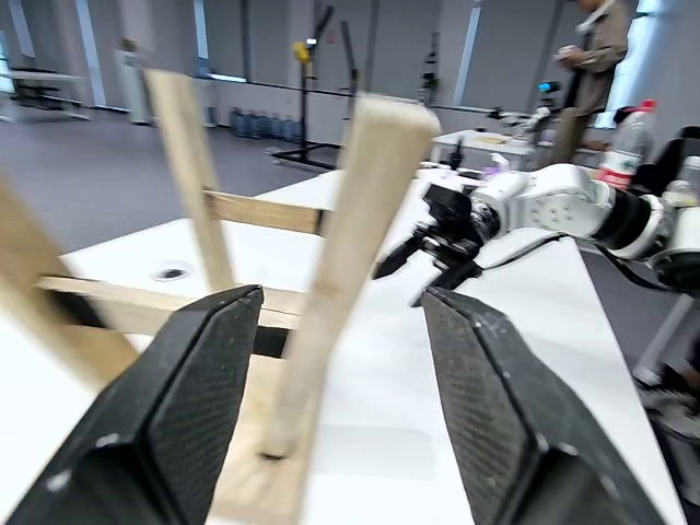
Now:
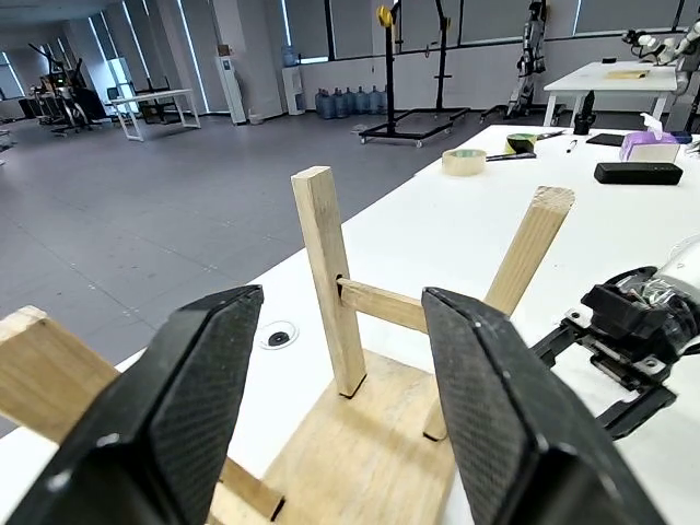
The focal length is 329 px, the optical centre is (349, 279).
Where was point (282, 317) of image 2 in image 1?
[177, 258]
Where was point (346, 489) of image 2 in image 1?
hidden
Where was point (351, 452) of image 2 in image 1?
hidden
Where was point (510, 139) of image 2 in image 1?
hidden
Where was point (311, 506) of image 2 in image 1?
hidden
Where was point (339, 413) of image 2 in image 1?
hidden
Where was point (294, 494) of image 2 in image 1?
hidden
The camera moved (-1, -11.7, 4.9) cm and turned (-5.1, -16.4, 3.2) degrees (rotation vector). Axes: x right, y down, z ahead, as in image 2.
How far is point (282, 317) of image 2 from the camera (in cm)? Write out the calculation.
Same point in image 1: (177, 258)
Lens distortion: small
Without the rotation = (177, 258) rotated by (5.1, 16.4, -3.2) degrees = (281, 238)
Parallax in y = 238 - 317 = -79 px
Pixels from centre = 238 - 279 = -41 px
Depth = (focal length * move down - pixels from centre * move ahead) / parallax = (329 * (-11.7) - (-41) * 4.9) / (-79) = (-3849.3 - (-200.9)) / (-79) = -3648.4 / (-79) = 46.2 cm
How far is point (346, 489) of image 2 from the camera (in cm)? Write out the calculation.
Same point in image 1: hidden, so can't triangulate
Depth ≈ 25.9 cm
